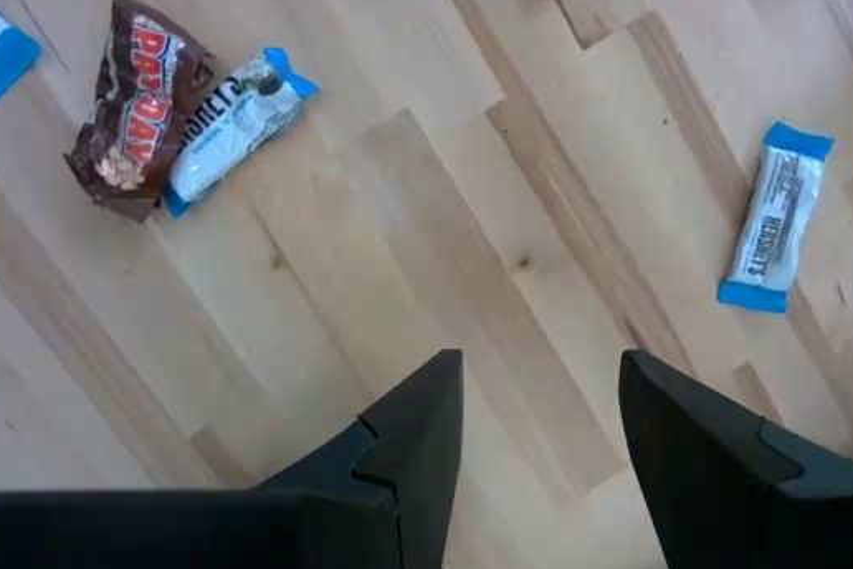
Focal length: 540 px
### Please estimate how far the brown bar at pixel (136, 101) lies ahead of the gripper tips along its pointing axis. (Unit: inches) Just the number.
5.5

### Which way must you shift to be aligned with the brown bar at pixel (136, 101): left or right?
left

